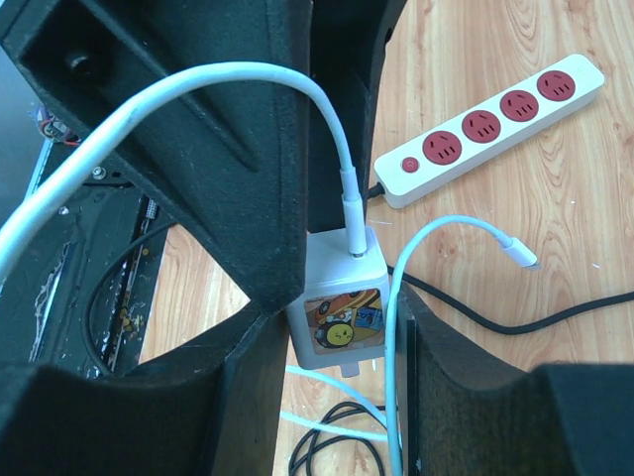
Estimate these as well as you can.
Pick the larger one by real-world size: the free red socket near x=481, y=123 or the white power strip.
the white power strip
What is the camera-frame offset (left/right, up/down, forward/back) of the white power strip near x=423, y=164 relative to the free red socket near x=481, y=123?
2.3 in left; 1.6 in down; 0.4 in back
